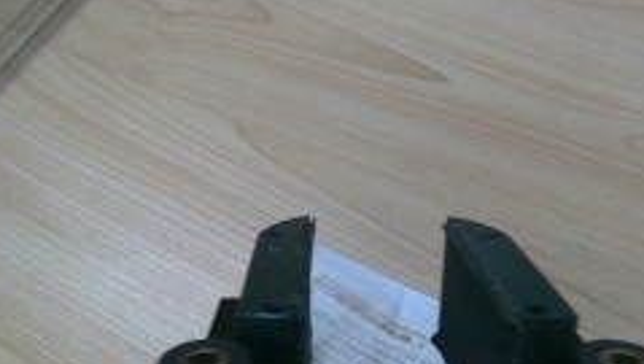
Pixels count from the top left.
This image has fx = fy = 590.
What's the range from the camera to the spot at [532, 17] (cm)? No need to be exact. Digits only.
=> 22
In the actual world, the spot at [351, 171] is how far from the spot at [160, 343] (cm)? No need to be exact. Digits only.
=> 8
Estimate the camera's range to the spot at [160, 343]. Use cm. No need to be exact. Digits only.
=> 17
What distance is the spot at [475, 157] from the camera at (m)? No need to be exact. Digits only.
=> 0.19
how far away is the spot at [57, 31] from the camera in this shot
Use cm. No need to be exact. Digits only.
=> 23
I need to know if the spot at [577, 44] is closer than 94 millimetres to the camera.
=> No.
